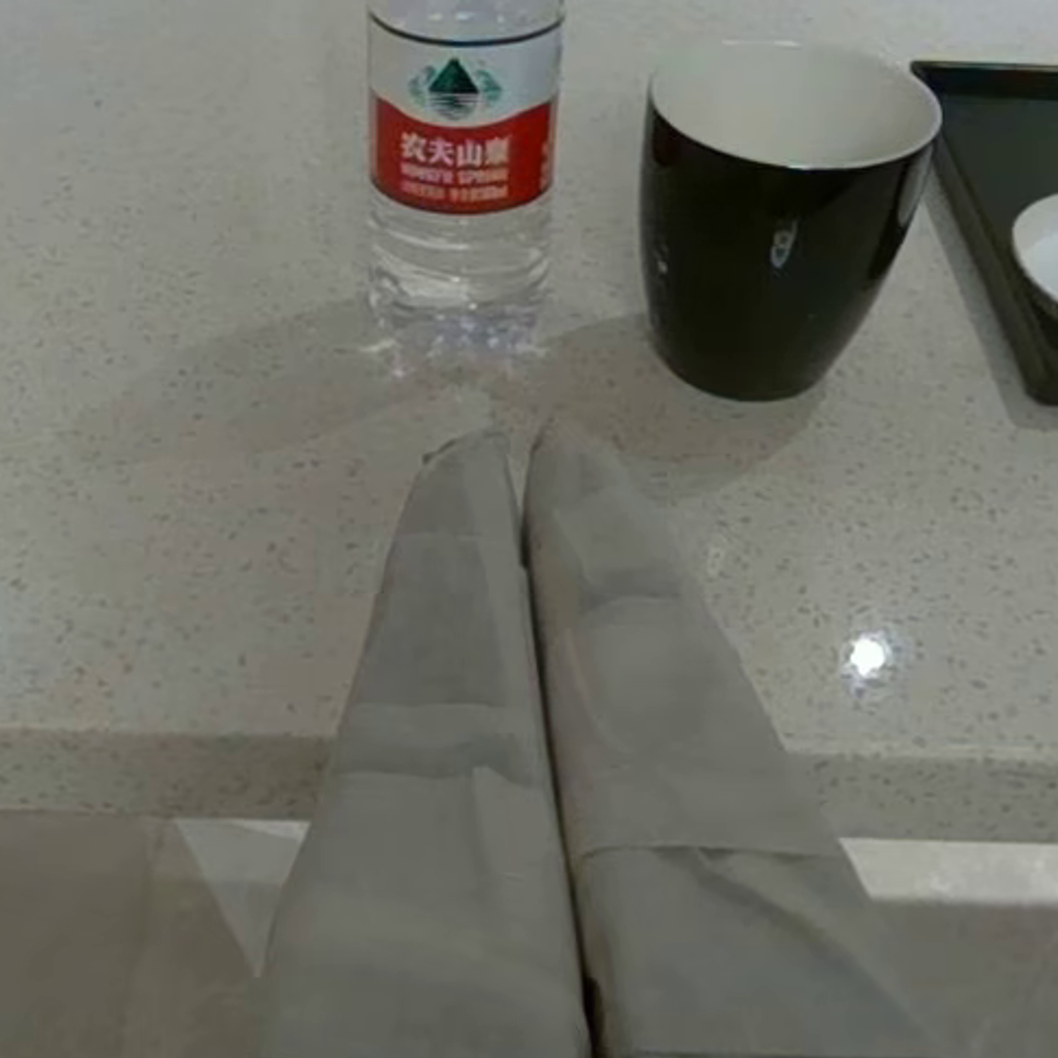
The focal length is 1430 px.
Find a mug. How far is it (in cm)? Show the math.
Pixel: (786, 123)
Edge pixels: (770, 397), (799, 45)
Apparent span = sqrt((799 - 770)**2 + (397 - 45)**2) = 353 px
True span ~ 12.1 cm
Depth = focal length * true span / apparent span = 1430 * 12.1 / 353 = 49.0 cm
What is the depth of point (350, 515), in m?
0.45
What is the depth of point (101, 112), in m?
0.65
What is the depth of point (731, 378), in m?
0.49
